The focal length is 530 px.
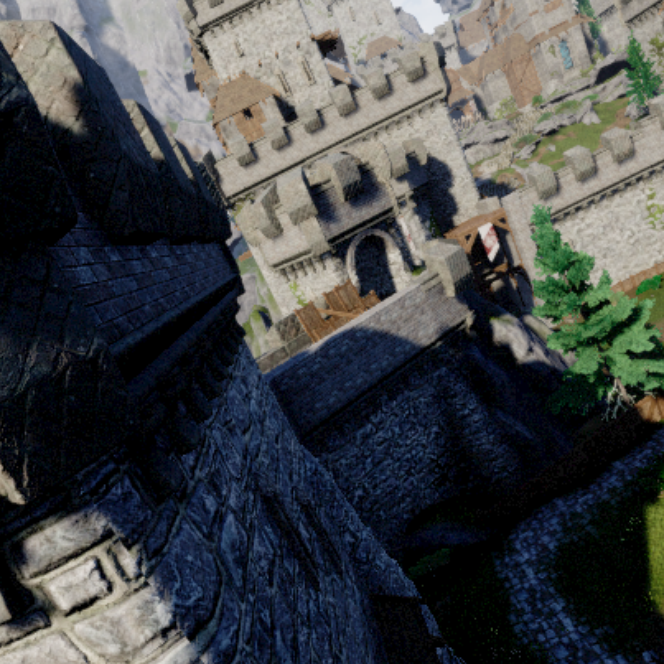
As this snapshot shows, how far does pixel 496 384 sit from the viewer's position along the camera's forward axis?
2526 cm

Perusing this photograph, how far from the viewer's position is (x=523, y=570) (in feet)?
62.9

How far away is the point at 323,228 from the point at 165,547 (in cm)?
2310

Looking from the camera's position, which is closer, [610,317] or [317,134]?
[610,317]

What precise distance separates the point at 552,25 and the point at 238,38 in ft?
158

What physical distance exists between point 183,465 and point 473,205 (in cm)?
4534

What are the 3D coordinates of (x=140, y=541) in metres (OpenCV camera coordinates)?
(-1.49, 1.63, 3.94)

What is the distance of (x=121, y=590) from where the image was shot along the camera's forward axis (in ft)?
12.4

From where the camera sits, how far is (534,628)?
1661cm

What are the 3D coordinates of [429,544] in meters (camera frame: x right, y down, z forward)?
(4.23, 9.30, 22.17)

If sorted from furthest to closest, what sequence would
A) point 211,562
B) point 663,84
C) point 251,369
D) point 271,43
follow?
point 663,84 → point 271,43 → point 251,369 → point 211,562

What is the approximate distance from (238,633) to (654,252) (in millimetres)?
47061

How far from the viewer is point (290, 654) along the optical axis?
5.59 metres

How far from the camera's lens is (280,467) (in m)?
9.98

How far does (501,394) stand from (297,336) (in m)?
10.2

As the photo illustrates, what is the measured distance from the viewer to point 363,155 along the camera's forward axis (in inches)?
1102

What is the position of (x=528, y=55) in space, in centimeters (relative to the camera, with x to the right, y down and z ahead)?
(2846, -3973, 8137)

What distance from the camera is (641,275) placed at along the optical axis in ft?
140

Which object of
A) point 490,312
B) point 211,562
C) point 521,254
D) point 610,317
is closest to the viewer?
point 211,562

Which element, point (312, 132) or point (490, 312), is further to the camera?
point (312, 132)

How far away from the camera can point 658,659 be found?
45.7 ft

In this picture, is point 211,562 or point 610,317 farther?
point 610,317

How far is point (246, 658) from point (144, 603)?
1.28 metres
